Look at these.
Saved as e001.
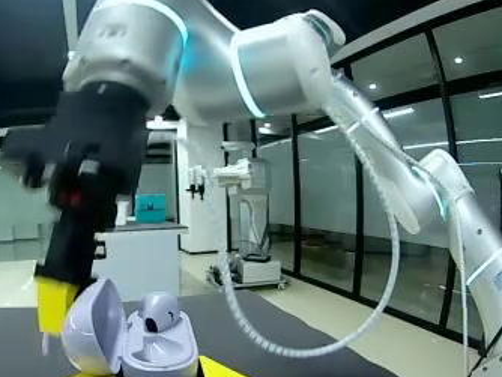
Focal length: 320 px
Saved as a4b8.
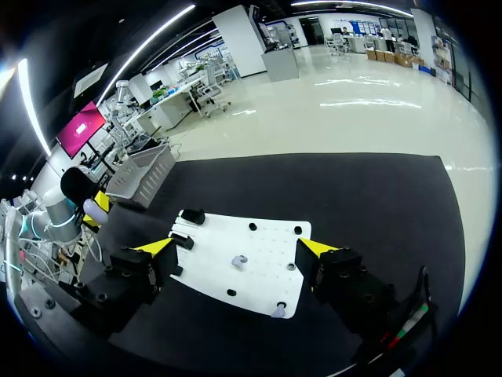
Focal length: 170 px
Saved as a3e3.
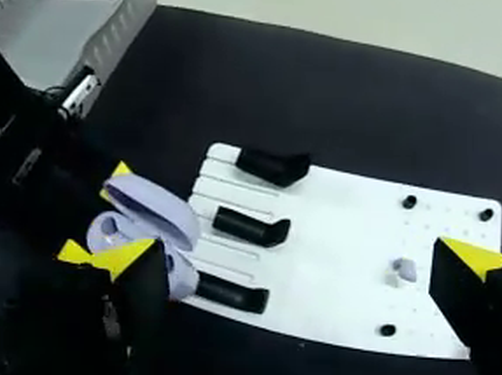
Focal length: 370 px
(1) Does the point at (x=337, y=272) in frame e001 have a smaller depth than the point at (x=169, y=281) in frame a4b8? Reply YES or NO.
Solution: NO
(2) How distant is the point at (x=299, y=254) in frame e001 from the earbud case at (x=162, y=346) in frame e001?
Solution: 3.71m
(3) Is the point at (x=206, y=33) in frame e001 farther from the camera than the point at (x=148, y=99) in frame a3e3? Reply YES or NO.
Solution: NO
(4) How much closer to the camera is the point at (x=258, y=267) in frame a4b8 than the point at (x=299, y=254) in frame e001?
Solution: 3.45m
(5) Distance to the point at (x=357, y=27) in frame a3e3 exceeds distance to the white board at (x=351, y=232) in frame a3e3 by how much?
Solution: 1.12m
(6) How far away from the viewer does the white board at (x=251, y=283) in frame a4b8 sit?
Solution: 0.22m
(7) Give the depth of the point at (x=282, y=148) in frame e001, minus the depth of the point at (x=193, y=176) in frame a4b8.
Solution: 3.67m
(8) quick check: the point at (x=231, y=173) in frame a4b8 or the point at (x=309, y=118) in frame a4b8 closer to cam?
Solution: the point at (x=231, y=173) in frame a4b8
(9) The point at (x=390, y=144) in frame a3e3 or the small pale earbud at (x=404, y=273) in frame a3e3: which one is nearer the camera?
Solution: the small pale earbud at (x=404, y=273) in frame a3e3
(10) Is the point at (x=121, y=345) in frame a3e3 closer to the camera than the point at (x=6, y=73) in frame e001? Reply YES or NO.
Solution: YES
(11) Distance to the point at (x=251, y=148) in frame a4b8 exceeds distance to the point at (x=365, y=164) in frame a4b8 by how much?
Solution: 1.55m
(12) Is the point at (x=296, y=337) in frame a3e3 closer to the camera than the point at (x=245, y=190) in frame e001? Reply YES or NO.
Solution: YES
